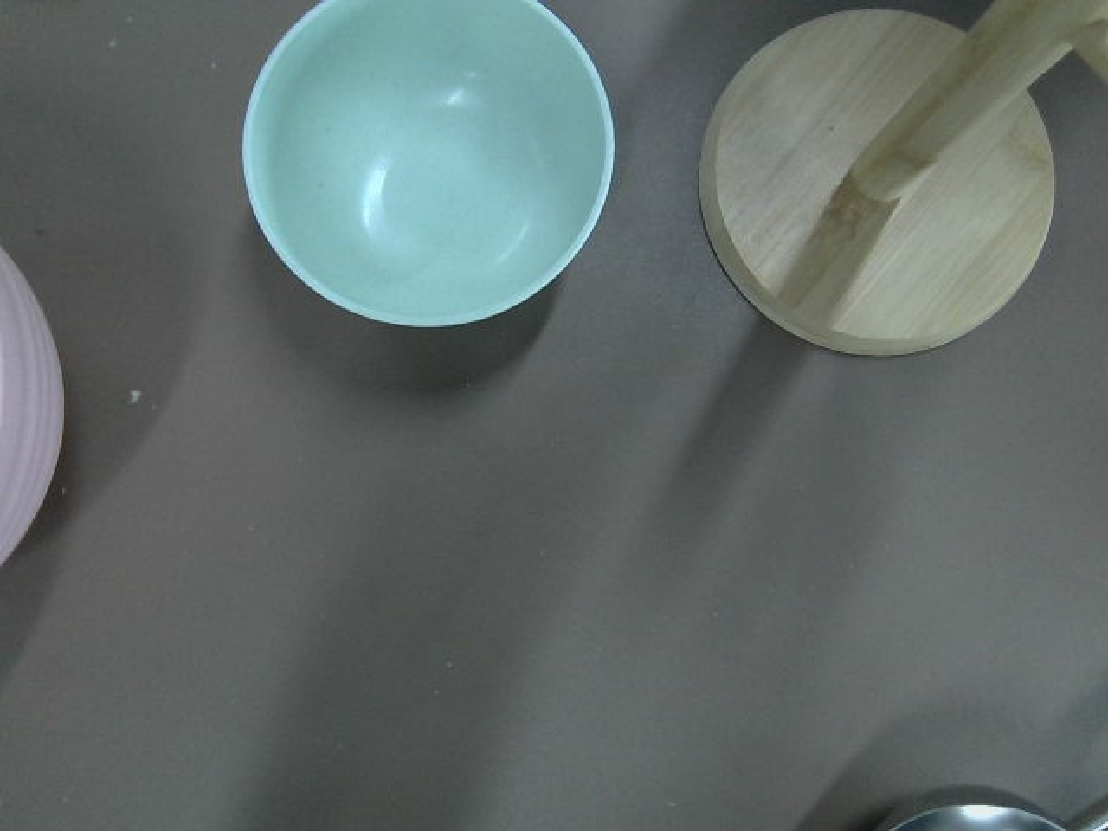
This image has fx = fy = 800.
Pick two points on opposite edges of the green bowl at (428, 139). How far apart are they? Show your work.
Actual size ≈ 13.4 cm
Opposite edges: (244, 162), (611, 162)
Size in the image = 611 - 244 = 367 px
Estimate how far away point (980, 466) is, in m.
0.34
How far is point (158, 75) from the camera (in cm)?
35.2
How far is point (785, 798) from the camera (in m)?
0.33
